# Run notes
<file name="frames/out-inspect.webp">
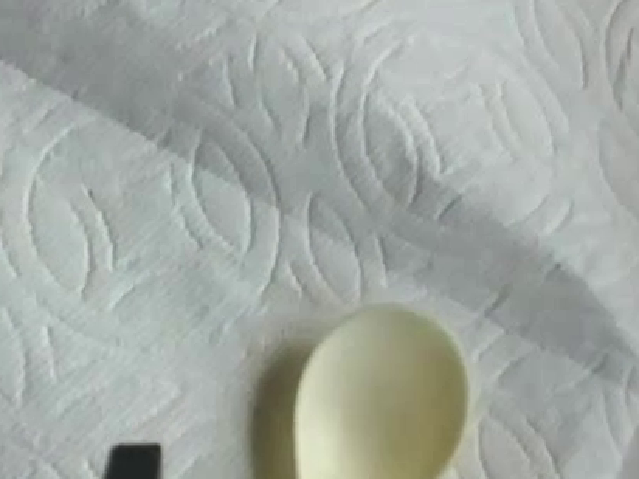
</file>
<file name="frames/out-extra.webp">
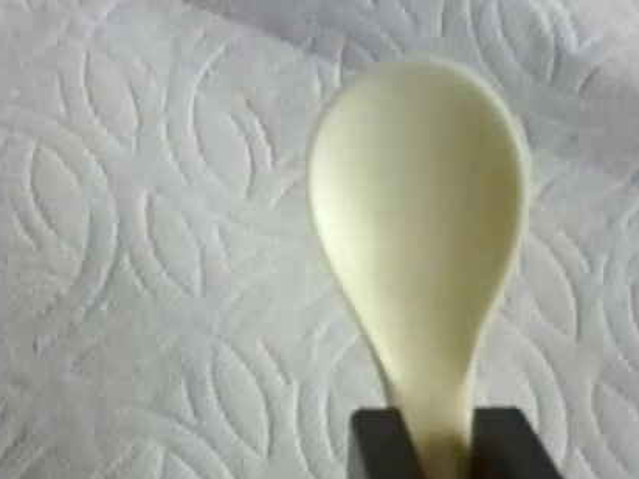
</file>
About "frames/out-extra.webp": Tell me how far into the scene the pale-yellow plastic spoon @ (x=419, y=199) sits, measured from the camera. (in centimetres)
19.1 cm.
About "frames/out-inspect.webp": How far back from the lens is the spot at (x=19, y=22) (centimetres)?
23.3 cm.
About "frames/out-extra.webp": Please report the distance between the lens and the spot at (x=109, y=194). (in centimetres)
24.4 cm.
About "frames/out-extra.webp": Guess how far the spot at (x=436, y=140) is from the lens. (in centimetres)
19.6 cm.
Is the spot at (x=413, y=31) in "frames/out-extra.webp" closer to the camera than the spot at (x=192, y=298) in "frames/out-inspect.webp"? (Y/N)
N.
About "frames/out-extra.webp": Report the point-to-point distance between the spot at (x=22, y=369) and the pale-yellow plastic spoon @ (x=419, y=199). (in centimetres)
9.5 cm.
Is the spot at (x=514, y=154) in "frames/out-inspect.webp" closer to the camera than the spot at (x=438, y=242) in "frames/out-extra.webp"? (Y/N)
N.
